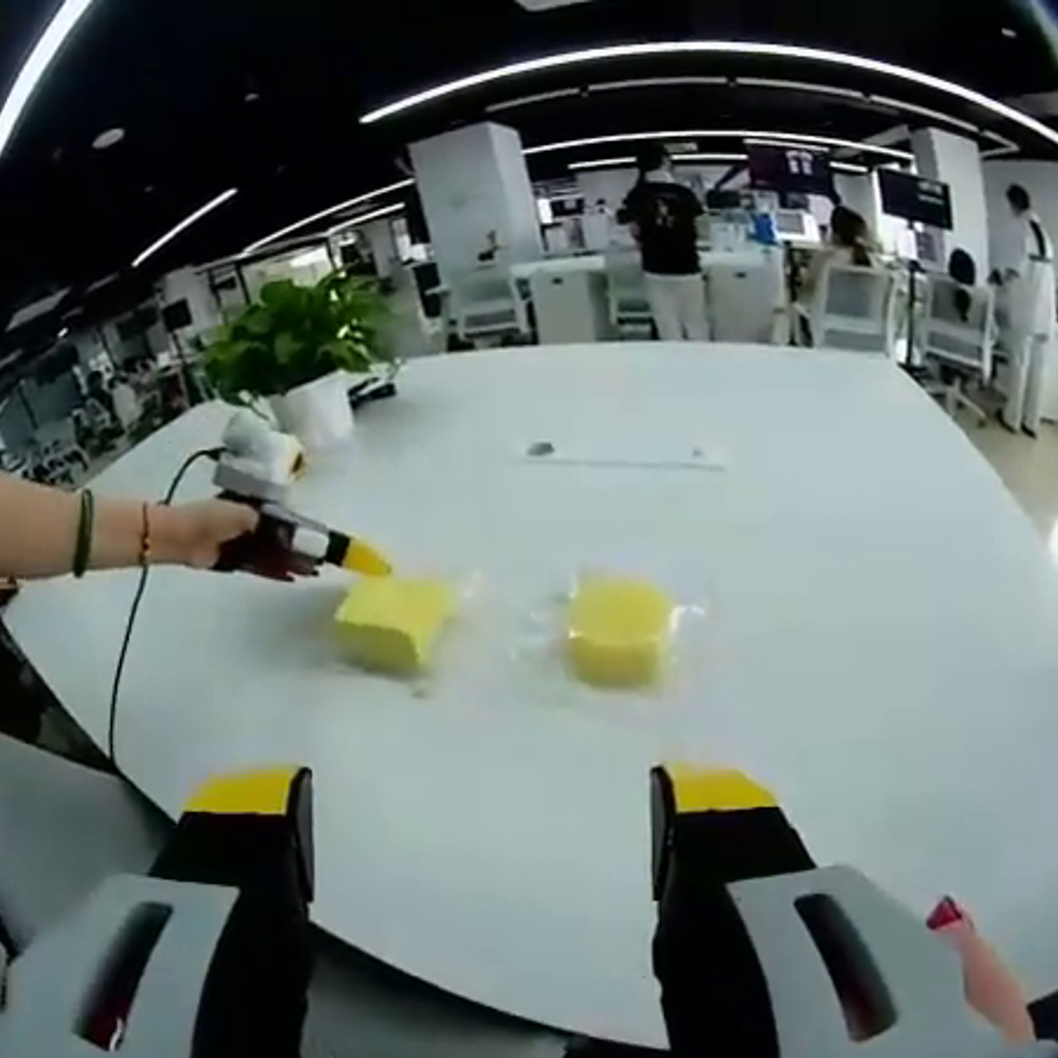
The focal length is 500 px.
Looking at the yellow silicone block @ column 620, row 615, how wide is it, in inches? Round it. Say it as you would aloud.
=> three inches
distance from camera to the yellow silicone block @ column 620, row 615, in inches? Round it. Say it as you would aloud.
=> fourteen inches
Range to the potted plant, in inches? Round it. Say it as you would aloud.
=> twenty-eight inches
